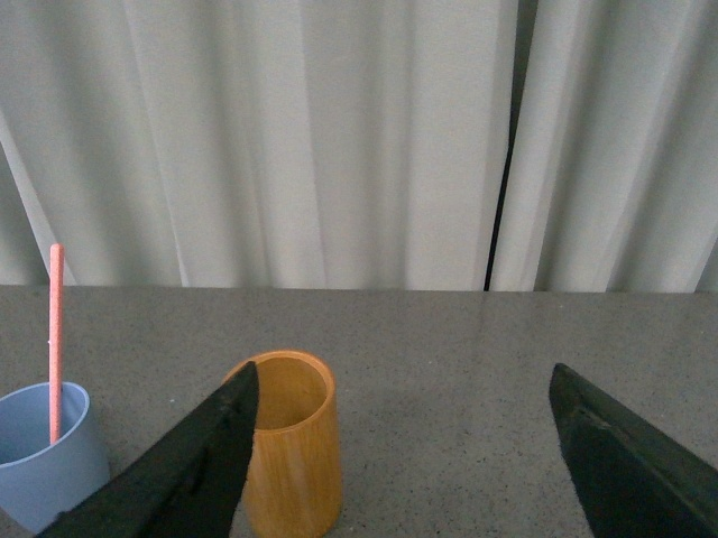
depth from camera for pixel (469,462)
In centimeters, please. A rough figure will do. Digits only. 40
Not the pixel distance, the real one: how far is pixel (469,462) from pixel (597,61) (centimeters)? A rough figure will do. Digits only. 48
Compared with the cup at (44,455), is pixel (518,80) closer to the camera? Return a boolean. false
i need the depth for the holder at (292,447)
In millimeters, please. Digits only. 278
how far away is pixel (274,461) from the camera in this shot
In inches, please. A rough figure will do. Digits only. 11
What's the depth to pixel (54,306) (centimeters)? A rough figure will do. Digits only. 32
